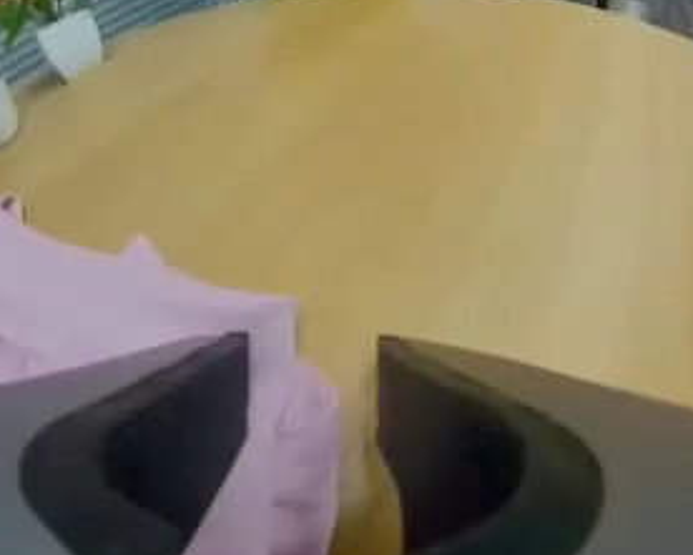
### How far is the spot at pixel [325, 413] away from the spot at pixel [387, 249]? Give it in centimetres. Say it as you would aloud.
Seven centimetres

### The spot at pixel [325, 413] is how far from the camera? Give it in centimetres. Say it as you would aloud.
Twelve centimetres

### I wonder if the spot at pixel [463, 74] is further away from the camera than the spot at pixel [475, 161]. Write 1 for yes and 0 for no.
1

### i need the depth for the spot at pixel [71, 131]
Give it in centimetres. Say it as you would aloud.
Twenty-five centimetres

### Let me know the depth of the spot at pixel [307, 76]. Give it in centimetres. Say it as you would aloud.
Twenty-four centimetres

### what's the real distance the spot at pixel [71, 131] to the spot at pixel [317, 109]
Give it in centimetres. Say it as you would aloud.
Twenty-one centimetres

### Would you say the spot at pixel [387, 249] lies more than 20 centimetres from where the camera is? Write 1 for yes and 0 for no.
0

